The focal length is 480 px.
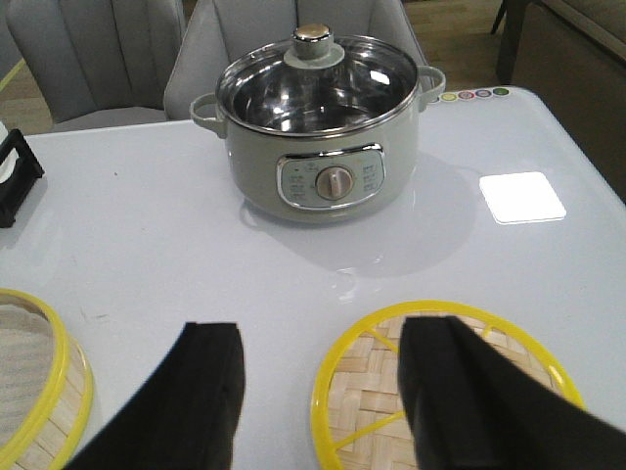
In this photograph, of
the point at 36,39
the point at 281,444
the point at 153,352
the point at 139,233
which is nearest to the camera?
the point at 281,444

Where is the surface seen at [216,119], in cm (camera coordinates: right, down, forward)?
(-10.9, -12.1, 56.2)

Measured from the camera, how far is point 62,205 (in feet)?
2.190

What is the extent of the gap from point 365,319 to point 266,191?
0.187 m

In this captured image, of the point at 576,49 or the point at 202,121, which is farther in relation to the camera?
the point at 576,49

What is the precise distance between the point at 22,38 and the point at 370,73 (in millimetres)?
1144

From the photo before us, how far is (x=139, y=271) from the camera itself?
566mm

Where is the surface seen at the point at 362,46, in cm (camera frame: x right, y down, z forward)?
(6.6, -22.2, 60.7)

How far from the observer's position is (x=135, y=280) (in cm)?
55.6

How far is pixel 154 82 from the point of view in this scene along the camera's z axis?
4.559ft

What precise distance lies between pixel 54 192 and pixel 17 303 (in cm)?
26.1

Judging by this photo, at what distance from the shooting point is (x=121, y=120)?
141.8 centimetres

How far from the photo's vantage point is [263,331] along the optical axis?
0.491m

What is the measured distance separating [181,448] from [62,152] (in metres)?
0.800

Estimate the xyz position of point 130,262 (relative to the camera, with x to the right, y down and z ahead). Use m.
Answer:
(-0.214, 0.047, 0.577)

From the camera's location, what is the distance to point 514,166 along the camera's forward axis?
0.651m

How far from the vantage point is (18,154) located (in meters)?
0.681

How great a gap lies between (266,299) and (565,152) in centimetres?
45.9

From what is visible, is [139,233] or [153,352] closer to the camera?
[153,352]

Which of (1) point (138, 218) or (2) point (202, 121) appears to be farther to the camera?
(1) point (138, 218)

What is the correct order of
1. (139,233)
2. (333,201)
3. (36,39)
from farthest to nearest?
(36,39), (139,233), (333,201)

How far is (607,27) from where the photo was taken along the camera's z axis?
1187 mm

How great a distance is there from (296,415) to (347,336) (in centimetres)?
8.4
